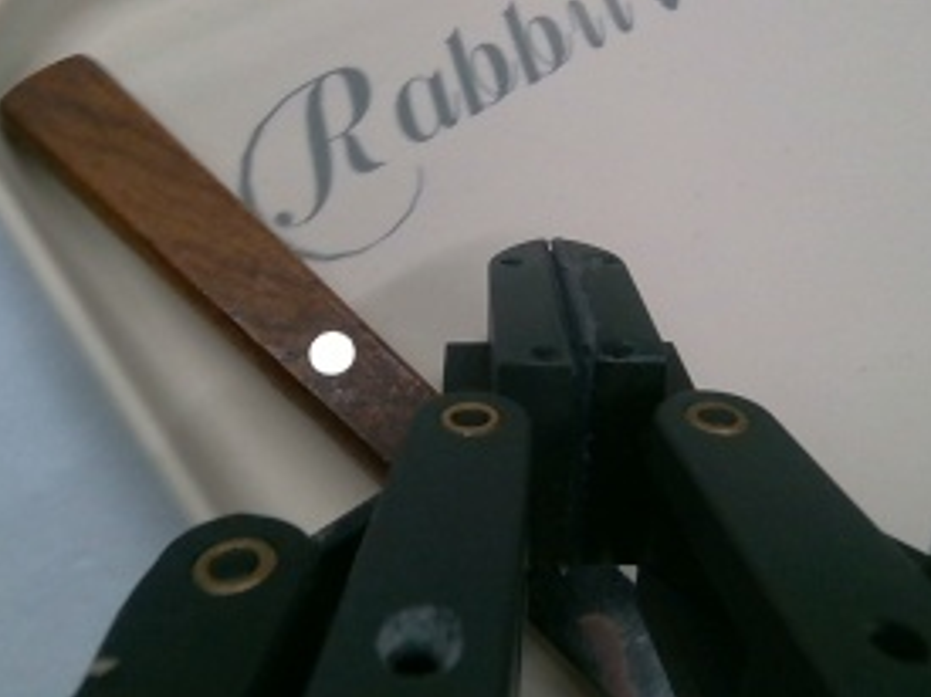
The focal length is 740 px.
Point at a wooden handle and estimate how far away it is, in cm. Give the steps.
Position in the image: (72, 116)
Edges: (183, 293), (252, 218)
Apparent size = sqrt((252 - 183)**2 + (293 - 218)**2) = 102 px
Physical size ~ 1.5 cm
Depth = focal length * physical size / apparent size = 740 * 1.5 / 102 = 10.9 cm
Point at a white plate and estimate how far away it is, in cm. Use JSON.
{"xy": [864, 143], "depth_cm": 14.2}
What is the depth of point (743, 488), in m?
0.063
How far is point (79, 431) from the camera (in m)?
0.101
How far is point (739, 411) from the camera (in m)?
0.075
